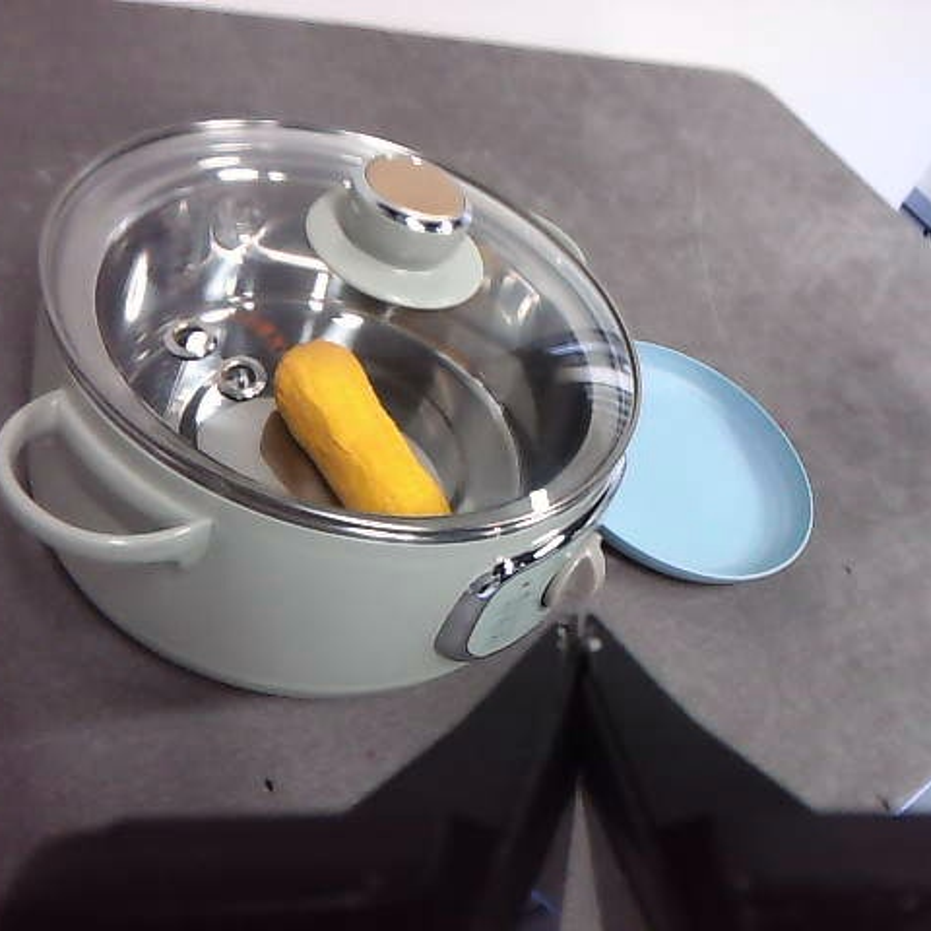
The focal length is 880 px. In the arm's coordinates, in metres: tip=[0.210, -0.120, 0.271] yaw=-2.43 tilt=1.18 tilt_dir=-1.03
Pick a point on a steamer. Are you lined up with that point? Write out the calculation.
Steamer: at (291, 584)
Going straight down, the gripper lands: below the picture
Gap right in the picture ≈ -0.043 m
Gap up in the picture ≈ 0.114 m
Picture right, in the arm's axes = (cos(yaw), sin(yaw)) = (cos(-2.43), sin(-2.43)) = (-0.757, -0.653)
Picture up, in the arm's axes = (-sin(yaw), cos(yaw)) = (0.653, -0.757)
Move = gap right * picture right + gap up * picture up = -0.043 * (-0.757, -0.653) + 0.114 * (0.653, -0.757) = (0.107, -0.058) m
Target = tip + move = (0.210, -0.120) + (0.107, -0.058) = (0.317, -0.178) m
Length of the move = sqrt(0.107^2 + (-0.058)^2) = 0.122 m
Lined up (within 0.02 m)? 0.122 >= 0.02, so no
